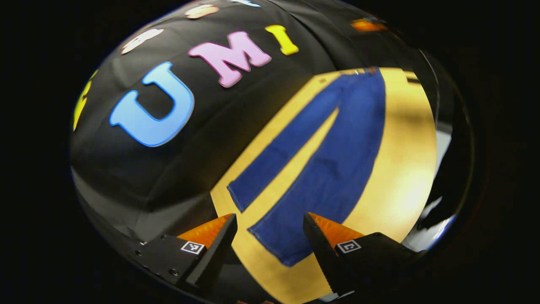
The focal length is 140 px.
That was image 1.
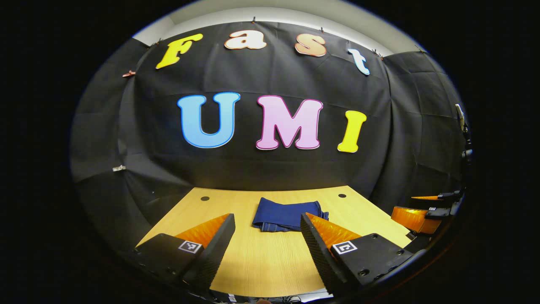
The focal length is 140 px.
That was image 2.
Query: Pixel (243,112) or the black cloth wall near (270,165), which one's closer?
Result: Pixel (243,112)
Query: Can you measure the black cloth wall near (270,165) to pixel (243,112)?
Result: 31.5 centimetres
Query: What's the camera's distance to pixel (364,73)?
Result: 51.4 centimetres
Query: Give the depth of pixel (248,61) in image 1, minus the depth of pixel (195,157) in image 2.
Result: -12.4 centimetres
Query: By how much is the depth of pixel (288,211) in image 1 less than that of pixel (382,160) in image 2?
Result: 40.9 centimetres
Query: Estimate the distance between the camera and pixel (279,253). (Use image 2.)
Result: 36.8 centimetres
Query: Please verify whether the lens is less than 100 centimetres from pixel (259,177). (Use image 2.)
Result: Yes
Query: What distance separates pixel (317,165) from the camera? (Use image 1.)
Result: 36.7 centimetres
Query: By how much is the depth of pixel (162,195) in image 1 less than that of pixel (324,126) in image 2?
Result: 20.3 centimetres
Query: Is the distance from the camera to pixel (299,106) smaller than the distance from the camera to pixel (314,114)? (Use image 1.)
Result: No
